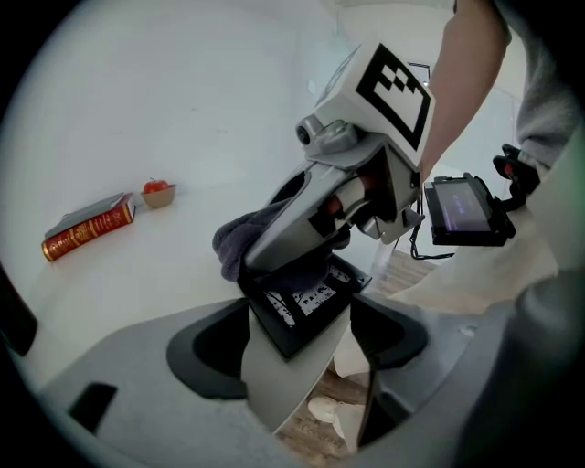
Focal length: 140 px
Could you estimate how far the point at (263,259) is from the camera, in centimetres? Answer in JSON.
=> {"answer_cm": 11.4}
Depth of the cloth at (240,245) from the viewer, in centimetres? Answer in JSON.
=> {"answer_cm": 11.9}
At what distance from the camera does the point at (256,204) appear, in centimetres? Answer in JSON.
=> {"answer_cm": 35.5}
